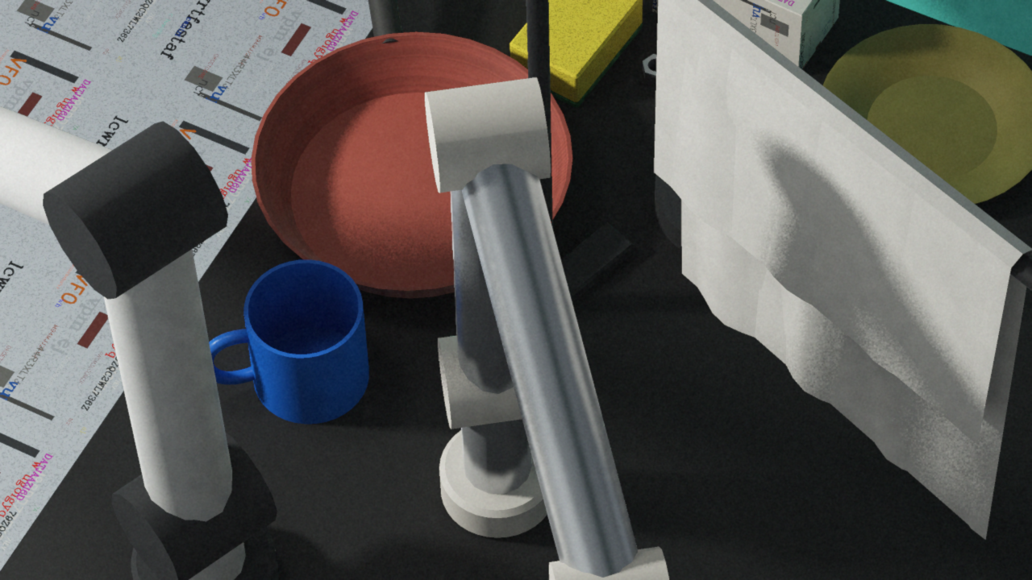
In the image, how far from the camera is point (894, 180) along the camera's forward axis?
2227 millimetres

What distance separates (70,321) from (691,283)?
0.941 metres

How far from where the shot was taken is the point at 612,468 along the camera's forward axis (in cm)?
227.0

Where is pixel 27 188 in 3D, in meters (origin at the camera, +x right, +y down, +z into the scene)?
(-0.306, -0.063, 2.333)

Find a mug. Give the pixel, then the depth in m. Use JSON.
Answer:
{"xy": [302, 342], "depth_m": 2.737}

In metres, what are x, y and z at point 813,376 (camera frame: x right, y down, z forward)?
(0.201, 0.059, 2.518)

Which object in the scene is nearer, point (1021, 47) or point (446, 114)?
point (446, 114)

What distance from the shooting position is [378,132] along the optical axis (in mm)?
2845

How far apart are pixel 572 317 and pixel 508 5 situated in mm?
693

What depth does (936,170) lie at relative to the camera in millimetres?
2815

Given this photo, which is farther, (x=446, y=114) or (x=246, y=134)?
(x=246, y=134)

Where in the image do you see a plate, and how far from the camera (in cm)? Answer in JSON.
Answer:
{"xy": [945, 102], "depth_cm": 285.1}

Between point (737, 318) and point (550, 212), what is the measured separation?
17.7 centimetres

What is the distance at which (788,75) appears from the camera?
2.264 m

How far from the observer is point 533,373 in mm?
2258

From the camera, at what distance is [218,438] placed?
8.059ft

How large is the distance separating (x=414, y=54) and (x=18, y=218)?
853 millimetres

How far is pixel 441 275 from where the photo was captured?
9.083ft

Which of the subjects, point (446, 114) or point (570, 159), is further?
point (570, 159)
